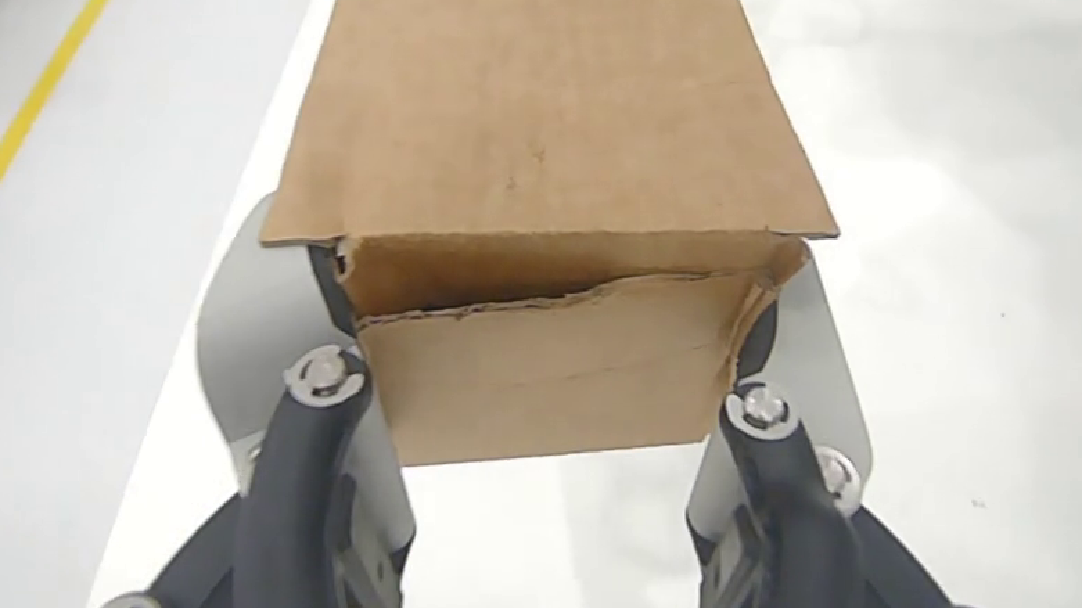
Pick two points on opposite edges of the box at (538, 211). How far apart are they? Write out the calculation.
Physical size: about 8.3 cm
Edge pixels: (269, 211), (829, 211)
Size in pixels = 829 - 269 = 560 px
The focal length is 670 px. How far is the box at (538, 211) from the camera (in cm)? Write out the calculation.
Distance from the camera = focal length * physical size / size in pixels = 670 * 8.3 / 560 = 9.9 cm
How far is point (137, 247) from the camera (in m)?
1.439
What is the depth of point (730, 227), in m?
0.096
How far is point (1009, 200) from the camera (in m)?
0.347
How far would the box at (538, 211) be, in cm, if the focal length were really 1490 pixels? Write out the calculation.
Distance from the camera = focal length * physical size / size in pixels = 1490 * 8.3 / 560 = 22.1 cm
